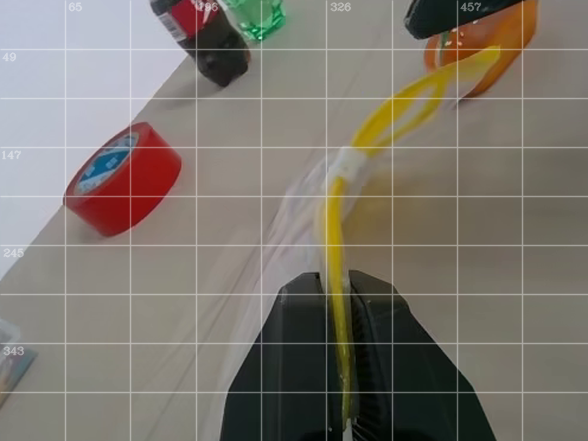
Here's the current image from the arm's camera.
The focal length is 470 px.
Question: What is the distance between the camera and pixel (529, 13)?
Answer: Its depth is about 0.26 metres.

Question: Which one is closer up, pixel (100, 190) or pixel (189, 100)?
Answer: Pixel (100, 190), I think.

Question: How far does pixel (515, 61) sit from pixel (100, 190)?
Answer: That's roughly 0.33 metres.

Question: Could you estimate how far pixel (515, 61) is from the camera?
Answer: Estimated at 0.27 metres.

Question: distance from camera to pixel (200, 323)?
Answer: 0.28 metres, roughly.

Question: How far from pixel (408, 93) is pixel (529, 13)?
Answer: That's roughly 0.17 metres.

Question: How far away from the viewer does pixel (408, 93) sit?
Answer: Somewhere near 0.14 metres.

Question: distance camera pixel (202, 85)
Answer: About 0.60 metres from the camera.

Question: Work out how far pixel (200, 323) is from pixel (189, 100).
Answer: I get 0.39 metres.

